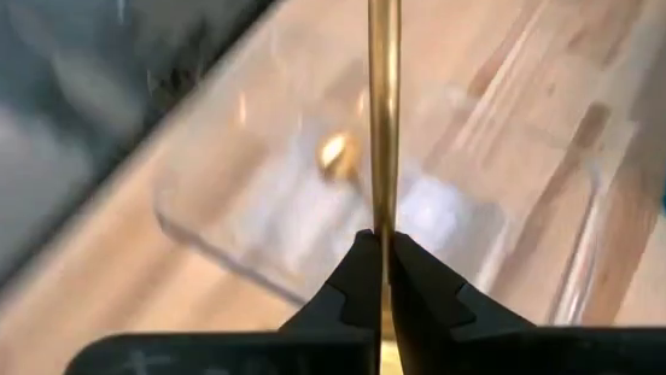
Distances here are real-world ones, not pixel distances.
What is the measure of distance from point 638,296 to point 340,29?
34.7 cm

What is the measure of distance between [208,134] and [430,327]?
1.070 ft

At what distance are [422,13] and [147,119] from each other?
28.6cm

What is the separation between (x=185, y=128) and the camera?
35.9 cm

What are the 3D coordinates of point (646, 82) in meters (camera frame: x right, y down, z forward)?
(0.295, -0.099, 0.350)

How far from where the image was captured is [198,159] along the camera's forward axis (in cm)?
34.8

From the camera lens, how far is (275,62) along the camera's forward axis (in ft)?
1.243

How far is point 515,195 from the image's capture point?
323mm

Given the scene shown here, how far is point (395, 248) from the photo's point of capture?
9.3cm

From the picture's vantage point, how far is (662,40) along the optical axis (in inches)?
14.32

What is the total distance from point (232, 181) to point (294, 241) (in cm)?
7.7

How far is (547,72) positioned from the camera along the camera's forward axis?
1.179 feet

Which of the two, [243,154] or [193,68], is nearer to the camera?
[243,154]

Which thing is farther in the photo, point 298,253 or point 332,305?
point 298,253

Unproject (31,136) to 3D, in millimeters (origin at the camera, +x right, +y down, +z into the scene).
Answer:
(-273, -46, 364)

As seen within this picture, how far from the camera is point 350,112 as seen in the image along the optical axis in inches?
14.04

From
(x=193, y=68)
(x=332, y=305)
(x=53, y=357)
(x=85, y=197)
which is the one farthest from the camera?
(x=193, y=68)

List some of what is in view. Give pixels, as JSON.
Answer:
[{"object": "thin gold utensil", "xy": [381, 97]}]
